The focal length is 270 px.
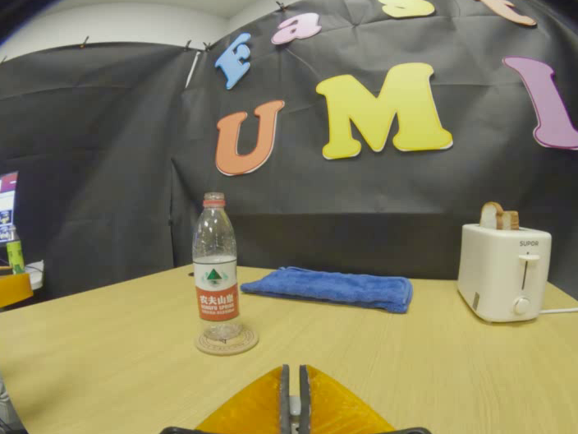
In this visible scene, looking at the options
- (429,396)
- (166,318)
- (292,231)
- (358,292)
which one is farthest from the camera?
(292,231)

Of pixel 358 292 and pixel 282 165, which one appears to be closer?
pixel 358 292

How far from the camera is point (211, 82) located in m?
1.078

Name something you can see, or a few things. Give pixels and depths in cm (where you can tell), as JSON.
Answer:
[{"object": "coaster", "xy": [229, 346], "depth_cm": 29.7}, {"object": "toaster", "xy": [503, 271], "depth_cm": 28.2}, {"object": "water bottle", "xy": [215, 265]}, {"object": "blue towel", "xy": [332, 288], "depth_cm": 48.7}]

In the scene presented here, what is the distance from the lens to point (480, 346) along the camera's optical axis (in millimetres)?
231

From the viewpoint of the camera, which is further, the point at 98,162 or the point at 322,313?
the point at 98,162

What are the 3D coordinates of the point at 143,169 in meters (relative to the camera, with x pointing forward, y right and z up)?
(1.015, -0.642, 0.259)

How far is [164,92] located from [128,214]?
2.401 feet

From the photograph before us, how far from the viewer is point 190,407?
16.8 cm

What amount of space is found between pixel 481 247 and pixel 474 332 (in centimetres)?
16.1

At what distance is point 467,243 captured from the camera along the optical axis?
435mm

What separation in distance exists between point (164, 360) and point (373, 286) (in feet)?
1.351

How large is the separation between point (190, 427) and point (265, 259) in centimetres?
68.7

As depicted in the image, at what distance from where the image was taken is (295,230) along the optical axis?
2.513ft

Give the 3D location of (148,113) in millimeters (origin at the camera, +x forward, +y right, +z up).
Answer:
(1043, -675, 593)

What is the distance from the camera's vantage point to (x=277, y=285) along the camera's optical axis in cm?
52.9

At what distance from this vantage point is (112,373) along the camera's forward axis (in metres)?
0.205

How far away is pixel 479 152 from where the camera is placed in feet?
1.527
